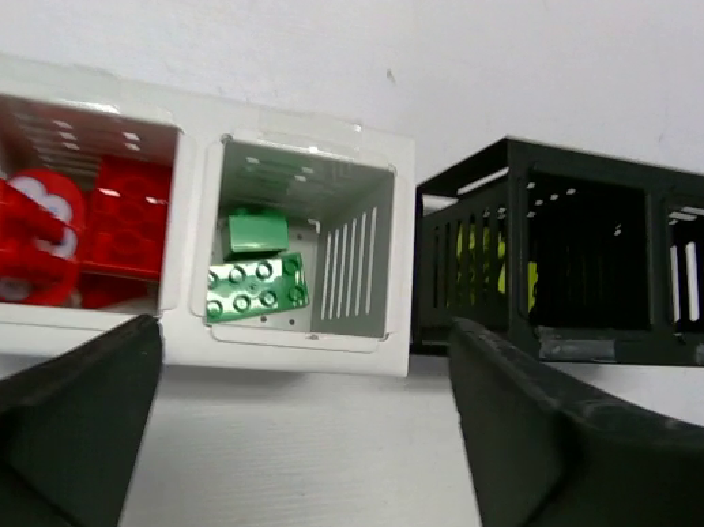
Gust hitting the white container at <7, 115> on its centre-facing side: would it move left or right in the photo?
left
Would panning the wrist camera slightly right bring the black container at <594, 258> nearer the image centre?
yes
